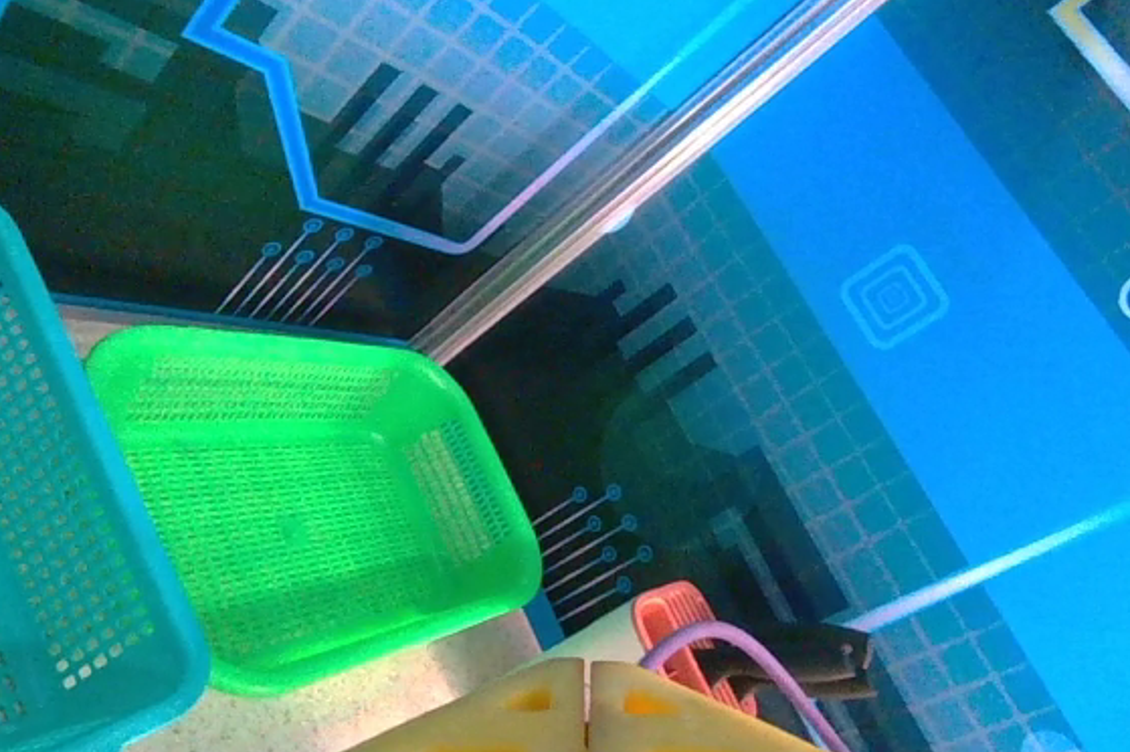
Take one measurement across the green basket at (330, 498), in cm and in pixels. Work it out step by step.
True size ≈ 26.4 cm
Edge pixels: (262, 333), (390, 650)
Apparent size = √((390 - 262)² + (650 - 333)²) = 342 px
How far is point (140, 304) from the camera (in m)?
0.684
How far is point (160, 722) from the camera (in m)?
0.396
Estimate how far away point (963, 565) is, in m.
0.675
